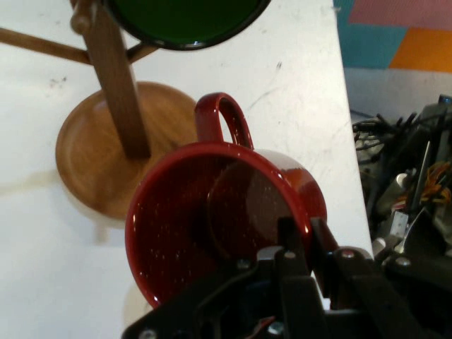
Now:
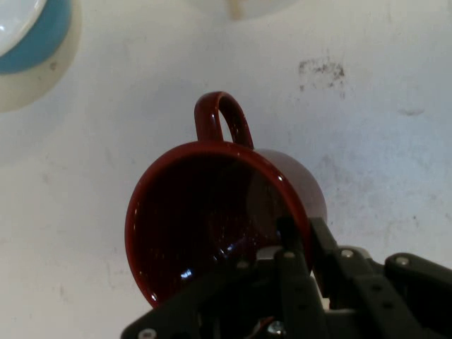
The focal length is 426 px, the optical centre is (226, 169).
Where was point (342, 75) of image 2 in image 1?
hidden
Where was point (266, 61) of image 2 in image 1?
[118, 291]
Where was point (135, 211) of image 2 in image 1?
moved
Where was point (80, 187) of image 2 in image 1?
out of view
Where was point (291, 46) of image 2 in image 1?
hidden
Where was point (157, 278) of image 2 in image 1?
moved
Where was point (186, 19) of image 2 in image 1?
[54, 232]
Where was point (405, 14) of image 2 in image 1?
hidden
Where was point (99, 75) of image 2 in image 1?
out of view
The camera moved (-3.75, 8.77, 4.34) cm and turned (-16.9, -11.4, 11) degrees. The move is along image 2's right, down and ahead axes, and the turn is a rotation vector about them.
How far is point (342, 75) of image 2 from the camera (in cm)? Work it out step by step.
Match in image 1: hidden, so can't triangulate
Depth by eye ≈ 32.9 cm
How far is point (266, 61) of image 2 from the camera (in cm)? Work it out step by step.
Match in image 1: (118, 291)
Lens distortion: small
Without the rotation = (118, 291) rotated by (16.9, 11.4, -11) degrees = (219, 170)
Disparity in y = 170 - 61 = 109 px
Pixels from centre = 170 - 169 = 1 px
Depth = (focal length * move down - pixels from centre * move ahead) / disparity = (426 * 8.77 - 1 * 4.34) / 109 = (3736.02 - 4.34) / 109 = 3731.68 / 109 = 34.2 cm
